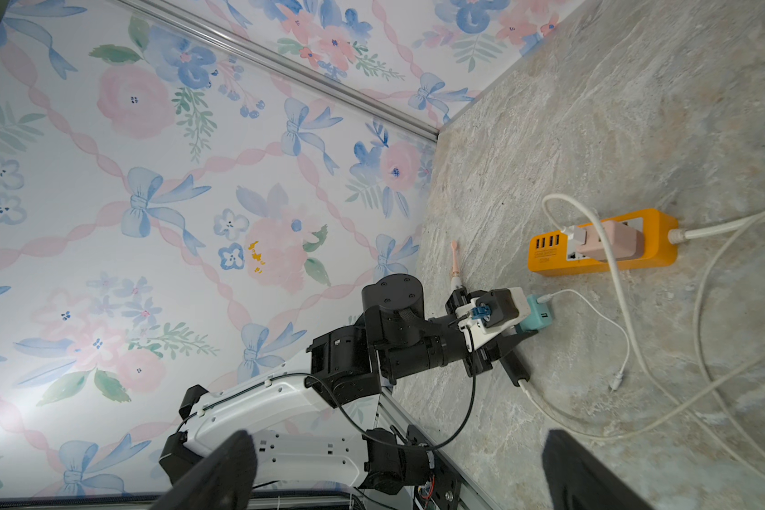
The arm's lateral step to align the jaws with the orange power strip at (550, 261) is 0.188 metres right.
Looking down the gripper's axis, the fingertips are behind the orange power strip at (550, 261) by 0.298 metres.
